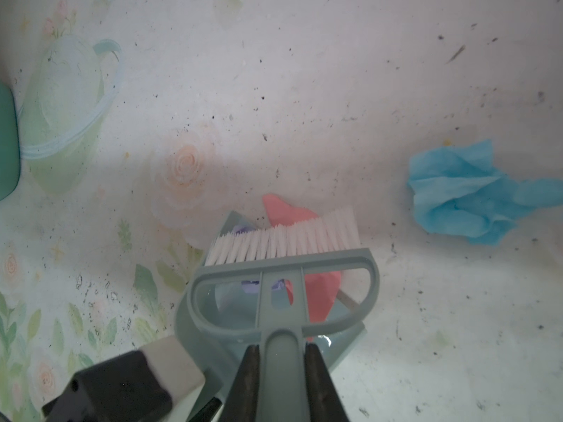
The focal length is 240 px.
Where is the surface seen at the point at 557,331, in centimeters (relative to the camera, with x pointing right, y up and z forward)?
(14.8, -6.0, 12.3)

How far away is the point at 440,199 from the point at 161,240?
241 millimetres

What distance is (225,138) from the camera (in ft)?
0.703

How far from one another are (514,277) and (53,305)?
0.493 meters

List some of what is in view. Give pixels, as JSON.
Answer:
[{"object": "brush", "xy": [280, 261]}]

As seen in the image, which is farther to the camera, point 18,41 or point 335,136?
point 18,41

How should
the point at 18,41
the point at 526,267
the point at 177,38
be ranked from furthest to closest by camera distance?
the point at 18,41
the point at 177,38
the point at 526,267

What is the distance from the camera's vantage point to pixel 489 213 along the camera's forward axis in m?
0.133

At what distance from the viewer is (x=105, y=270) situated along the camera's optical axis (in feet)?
0.907

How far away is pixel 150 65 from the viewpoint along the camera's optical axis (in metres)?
0.256

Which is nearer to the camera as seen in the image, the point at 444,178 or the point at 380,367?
the point at 444,178

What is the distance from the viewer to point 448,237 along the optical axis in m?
0.144

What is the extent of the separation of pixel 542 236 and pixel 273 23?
0.225 meters

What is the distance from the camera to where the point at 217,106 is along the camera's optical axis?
21.9 centimetres

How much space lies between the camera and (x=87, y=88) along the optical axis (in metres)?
0.299

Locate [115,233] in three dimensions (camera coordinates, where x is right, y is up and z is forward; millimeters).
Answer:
(-190, -24, 271)

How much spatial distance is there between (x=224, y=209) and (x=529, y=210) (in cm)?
20.4

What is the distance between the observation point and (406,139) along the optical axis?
156 millimetres
